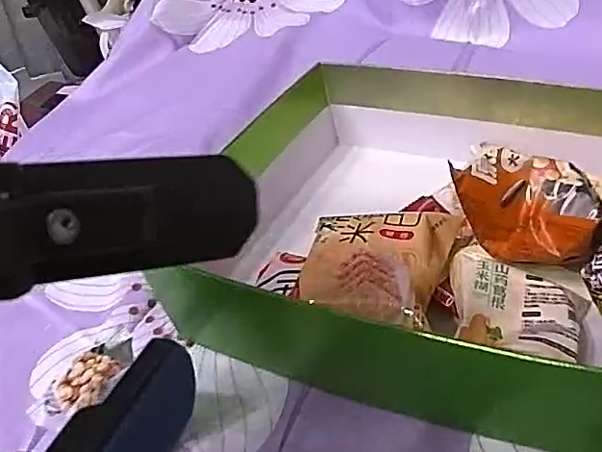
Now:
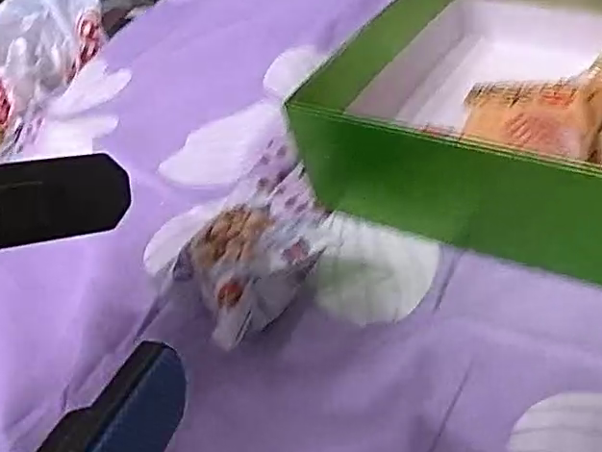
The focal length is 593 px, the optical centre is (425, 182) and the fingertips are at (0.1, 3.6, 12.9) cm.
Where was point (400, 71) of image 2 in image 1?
[268, 189]
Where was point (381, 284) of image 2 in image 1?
[233, 420]
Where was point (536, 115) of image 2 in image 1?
[373, 254]
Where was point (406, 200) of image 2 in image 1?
[251, 341]
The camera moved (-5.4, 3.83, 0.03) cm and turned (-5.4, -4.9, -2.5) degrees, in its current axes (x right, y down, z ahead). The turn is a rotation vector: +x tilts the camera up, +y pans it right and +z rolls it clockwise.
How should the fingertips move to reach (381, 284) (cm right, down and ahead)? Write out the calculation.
Match in image 1: (233, 420)
Lens distortion: too large to triangulate
Estimated depth ≈ 27.8 cm
Right of the camera = (x − centre x) × depth ÷ focal length = (381 − 425) × 27.8 ÷ 593 = -2.1 cm
Down from the camera = (y − centre y) × depth ÷ focal length = (284 − 182) × 27.8 ÷ 593 = 4.8 cm
Offset = (right, down, depth) − fingertips = (-2.1, 4.8, 27.8) − (0.1, 3.6, 12.9) = (-2.2, 1.2, 14.9) cm
Between the fingers? no
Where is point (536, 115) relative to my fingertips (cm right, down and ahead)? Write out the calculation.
Match in image 1: (373, 254)
Lens distortion: small
Without the rotation = (373, 254) rotated by (5.4, 4.9, 2.5) degrees = (422, 196)
Parallax in x = 422 − 536 = -114 px
Pixels from centre = 422 − 425 = -3 px
Depth = (focal length × move right − pixels from centre × move ahead) ÷ parallax = (593 × (-5.4) − (-3) × 0.03) ÷ (-114) = (-3202.2 − (-0.09)) ÷ (-114) = -3202.11 ÷ (-114) = 28.1 cm
Right of the camera = (x − centre x) × depth ÷ focal length = (536 − 425) × 28.1 ÷ 593 = 5.3 cm
Down from the camera = (y − centre y) × depth ÷ focal length = (115 − 182) × 28.1 ÷ 593 = -3.2 cm
Offset = (right, down, depth) − fingertips = (5.3, -3.2, 28.1) − (0.1, 3.6, 12.9) = (5.2, -6.8, 15.2) cm
Between the fingers? no
